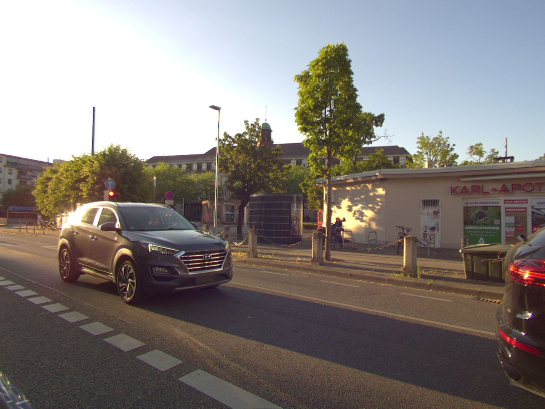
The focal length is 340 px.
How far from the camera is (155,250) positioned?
200 inches

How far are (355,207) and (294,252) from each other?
7.46 meters

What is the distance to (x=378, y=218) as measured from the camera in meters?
18.9

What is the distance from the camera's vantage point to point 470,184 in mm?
16883

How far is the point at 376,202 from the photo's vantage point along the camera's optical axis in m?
19.0

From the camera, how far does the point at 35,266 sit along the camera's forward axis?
29.8 feet

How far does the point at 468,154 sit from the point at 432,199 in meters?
26.0

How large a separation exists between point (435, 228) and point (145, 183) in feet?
76.9

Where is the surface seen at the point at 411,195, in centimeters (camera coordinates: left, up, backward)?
(-734, 44, -1808)

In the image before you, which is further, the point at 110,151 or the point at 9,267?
the point at 110,151

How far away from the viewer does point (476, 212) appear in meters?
16.8

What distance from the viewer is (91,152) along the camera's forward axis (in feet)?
98.0

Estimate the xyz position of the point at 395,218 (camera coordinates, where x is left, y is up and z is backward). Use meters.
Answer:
(-6.54, -0.74, -18.33)

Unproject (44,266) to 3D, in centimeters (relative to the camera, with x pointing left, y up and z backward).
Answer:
(621, -163, -912)

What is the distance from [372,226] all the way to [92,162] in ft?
74.2

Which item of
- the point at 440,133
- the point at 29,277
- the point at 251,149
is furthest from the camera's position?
the point at 440,133

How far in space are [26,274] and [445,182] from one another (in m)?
17.7

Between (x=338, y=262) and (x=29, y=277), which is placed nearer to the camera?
(x=29, y=277)

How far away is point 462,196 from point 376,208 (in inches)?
164

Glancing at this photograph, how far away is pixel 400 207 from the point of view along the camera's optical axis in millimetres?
18267

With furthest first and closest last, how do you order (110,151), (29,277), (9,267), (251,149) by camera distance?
(110,151), (251,149), (9,267), (29,277)

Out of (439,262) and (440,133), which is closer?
(439,262)

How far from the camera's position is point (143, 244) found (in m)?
5.17
